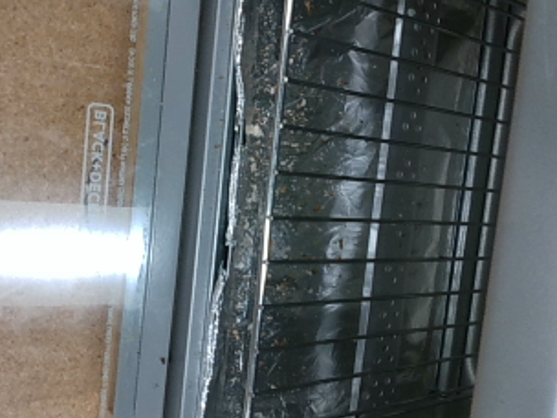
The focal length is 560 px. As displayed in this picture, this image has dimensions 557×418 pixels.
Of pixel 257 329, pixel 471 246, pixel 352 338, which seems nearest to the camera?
pixel 257 329

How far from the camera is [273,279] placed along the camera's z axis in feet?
1.01

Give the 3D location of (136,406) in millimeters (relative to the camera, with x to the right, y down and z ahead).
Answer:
(-67, 93, 270)

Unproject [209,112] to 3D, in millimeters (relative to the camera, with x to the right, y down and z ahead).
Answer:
(-31, -43, 253)

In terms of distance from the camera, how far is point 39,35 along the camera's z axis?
11.30 inches

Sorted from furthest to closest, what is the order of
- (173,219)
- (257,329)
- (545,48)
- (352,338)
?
(352,338)
(257,329)
(173,219)
(545,48)

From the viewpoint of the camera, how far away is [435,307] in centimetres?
37.7

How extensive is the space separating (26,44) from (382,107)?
19.4cm

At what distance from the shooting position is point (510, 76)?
1.242 feet

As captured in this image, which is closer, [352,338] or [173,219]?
[173,219]

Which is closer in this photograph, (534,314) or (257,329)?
(534,314)

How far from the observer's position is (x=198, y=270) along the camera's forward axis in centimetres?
26.0

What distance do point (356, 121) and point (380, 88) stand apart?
2.5cm

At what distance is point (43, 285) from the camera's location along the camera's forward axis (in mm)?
307

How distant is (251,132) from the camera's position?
0.908 feet

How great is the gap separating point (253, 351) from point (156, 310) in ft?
0.20

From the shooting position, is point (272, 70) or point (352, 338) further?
point (352, 338)

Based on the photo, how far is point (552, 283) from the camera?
0.14 m

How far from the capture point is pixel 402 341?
0.36 m

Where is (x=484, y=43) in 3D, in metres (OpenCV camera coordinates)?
(0.132, -0.106, 0.358)

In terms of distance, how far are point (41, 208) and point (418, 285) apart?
233 millimetres

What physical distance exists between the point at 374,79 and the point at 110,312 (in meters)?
0.20

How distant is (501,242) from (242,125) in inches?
5.33
